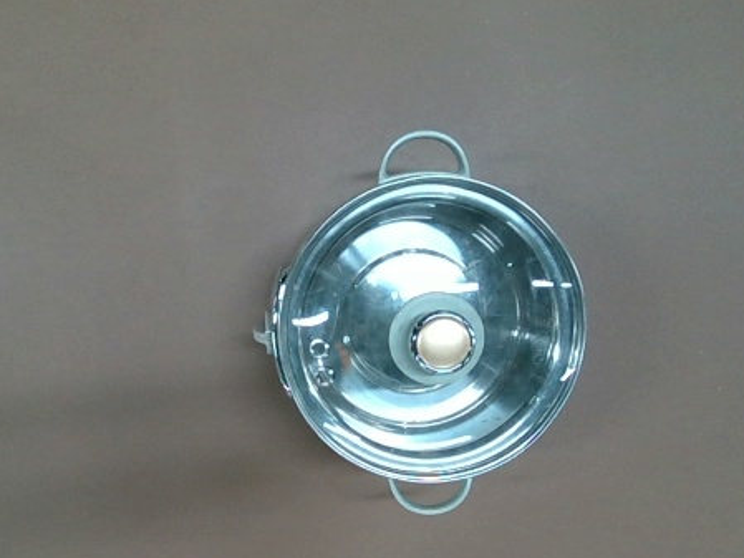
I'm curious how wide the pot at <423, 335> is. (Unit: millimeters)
approximately 240 mm
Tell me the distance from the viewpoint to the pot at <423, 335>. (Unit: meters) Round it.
approximately 0.45 m
